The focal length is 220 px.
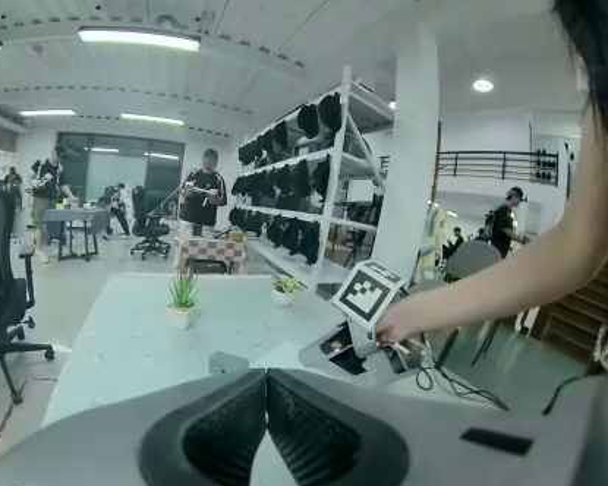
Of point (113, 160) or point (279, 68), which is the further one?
point (113, 160)

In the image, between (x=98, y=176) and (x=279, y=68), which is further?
(x=98, y=176)

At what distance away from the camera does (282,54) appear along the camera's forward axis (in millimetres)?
2285

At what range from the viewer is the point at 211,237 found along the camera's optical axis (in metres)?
2.10

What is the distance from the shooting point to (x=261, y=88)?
312.1 centimetres

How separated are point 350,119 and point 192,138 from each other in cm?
466.1

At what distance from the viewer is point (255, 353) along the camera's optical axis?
36.3 cm

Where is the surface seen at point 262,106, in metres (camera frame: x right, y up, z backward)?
(-0.680, 2.568, -3.722)

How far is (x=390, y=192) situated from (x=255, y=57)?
88.70 inches

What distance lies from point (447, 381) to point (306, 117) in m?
1.66

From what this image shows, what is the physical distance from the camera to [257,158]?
2.52 m

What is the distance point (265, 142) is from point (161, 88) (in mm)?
2703

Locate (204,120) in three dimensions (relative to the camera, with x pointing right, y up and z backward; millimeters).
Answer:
(-2135, 2817, -4304)

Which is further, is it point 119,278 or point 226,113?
point 226,113

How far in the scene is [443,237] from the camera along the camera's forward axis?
5.654 ft

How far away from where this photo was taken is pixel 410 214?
151.1cm

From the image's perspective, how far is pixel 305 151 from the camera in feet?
6.05

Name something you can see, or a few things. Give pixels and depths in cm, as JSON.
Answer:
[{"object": "stapler", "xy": [227, 363], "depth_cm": 27.8}]
